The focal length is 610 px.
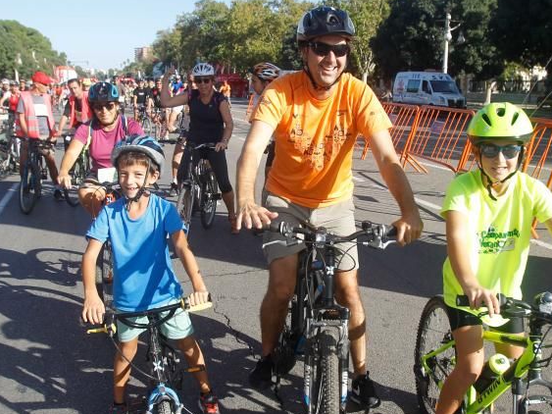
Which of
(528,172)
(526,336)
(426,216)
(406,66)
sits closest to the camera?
(526,336)

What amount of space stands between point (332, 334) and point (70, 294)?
3.68m

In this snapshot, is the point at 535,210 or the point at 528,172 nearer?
the point at 535,210

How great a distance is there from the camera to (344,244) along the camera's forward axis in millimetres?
3076

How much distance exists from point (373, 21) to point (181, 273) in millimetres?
47062

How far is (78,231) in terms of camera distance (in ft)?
26.5

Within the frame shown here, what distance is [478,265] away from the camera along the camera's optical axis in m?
2.73

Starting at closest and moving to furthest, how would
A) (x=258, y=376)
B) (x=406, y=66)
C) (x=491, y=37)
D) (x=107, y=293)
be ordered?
(x=258, y=376)
(x=107, y=293)
(x=491, y=37)
(x=406, y=66)

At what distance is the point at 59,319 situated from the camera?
504 cm

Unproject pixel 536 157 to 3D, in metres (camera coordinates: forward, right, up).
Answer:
(15.92, 7.01, 1.33)

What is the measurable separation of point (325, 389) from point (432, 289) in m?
3.22

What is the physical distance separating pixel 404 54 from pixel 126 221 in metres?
46.6

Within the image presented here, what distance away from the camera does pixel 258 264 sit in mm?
6516

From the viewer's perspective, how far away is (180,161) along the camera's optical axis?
7809 mm

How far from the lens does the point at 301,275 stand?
323 cm

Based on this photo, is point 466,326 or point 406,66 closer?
point 466,326

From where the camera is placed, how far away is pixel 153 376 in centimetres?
295

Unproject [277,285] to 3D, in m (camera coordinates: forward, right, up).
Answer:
(3.32, 0.01, -0.43)

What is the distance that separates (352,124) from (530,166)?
1129 cm

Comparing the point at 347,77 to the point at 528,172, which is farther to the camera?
the point at 528,172

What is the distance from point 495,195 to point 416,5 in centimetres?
4622

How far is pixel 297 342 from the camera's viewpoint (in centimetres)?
350

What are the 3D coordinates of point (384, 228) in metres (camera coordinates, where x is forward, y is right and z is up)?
(2.69, 0.49, -0.09)
